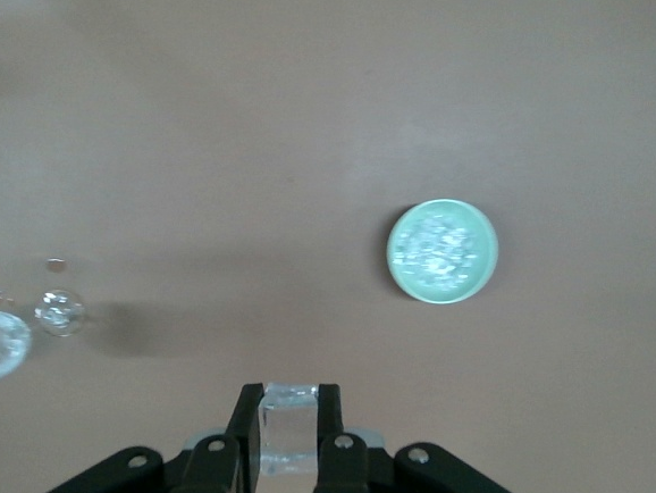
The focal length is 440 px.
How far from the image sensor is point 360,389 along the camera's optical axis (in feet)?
2.093

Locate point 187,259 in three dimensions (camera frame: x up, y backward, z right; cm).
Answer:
(-1.9, -61.8, -19.9)

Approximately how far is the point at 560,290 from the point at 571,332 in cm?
6.4

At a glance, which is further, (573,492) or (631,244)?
(573,492)

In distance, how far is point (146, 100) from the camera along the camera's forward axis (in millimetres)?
593

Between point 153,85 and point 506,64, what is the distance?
1.561 ft

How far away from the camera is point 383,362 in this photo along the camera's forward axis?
633mm

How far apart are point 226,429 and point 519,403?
62.4 centimetres

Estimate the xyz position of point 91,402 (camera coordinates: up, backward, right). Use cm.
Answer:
(-23.3, -64.3, -35.4)

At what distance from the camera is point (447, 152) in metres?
0.600

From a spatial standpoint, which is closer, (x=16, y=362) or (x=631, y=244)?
(x=16, y=362)

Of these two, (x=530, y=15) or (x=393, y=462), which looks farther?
(x=530, y=15)

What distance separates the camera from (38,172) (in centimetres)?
60.4

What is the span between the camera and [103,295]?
2.049ft

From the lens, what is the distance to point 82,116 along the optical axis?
1.955 feet

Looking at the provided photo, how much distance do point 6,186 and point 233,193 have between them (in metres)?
0.324

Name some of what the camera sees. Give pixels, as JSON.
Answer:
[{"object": "clear cube", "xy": [291, 426]}]

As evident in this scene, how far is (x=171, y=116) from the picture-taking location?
0.596 meters
